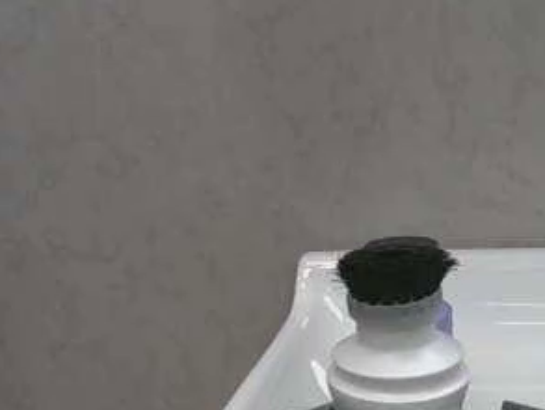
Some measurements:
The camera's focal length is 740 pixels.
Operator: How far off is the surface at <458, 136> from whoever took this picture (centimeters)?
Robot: 50.5 cm
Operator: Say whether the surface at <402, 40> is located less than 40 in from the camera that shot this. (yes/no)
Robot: Yes
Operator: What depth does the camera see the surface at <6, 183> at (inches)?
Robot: 23.5 in
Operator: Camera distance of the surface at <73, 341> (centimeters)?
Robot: 61.1 cm
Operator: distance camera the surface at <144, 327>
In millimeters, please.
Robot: 593 mm
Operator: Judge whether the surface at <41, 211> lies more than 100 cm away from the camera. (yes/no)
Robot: No
